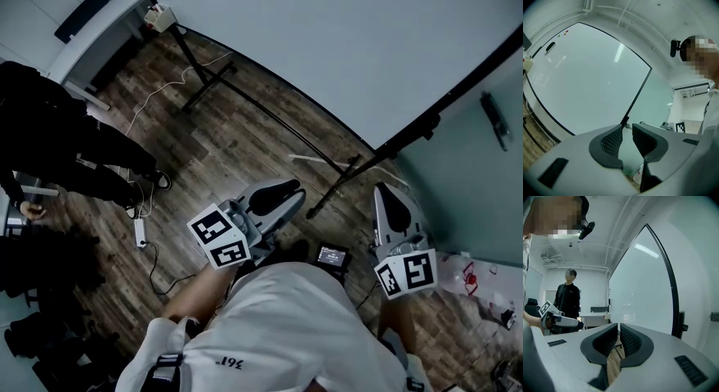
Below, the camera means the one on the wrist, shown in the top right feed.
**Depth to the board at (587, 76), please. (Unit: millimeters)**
384 millimeters.

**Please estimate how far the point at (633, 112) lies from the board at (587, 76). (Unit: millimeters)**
797 millimeters.

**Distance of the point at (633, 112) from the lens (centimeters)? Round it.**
91 centimeters.

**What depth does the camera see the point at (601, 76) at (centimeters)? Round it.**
42 centimeters.

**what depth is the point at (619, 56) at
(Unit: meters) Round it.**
0.47 meters.

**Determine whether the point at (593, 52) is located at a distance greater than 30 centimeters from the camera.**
Yes.

